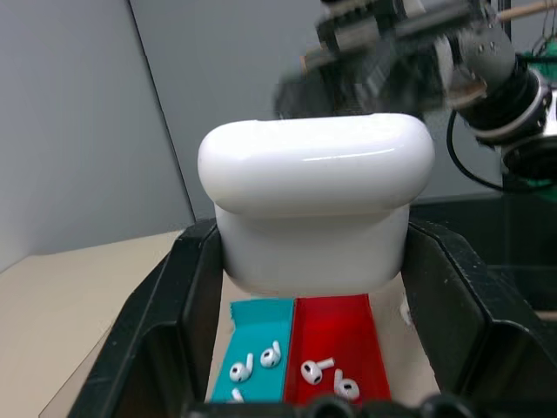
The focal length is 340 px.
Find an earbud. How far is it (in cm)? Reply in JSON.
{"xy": [271, 354], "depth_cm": 30.3}
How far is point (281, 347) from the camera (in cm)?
32.3
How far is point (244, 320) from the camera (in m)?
0.368
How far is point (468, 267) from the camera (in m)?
0.068
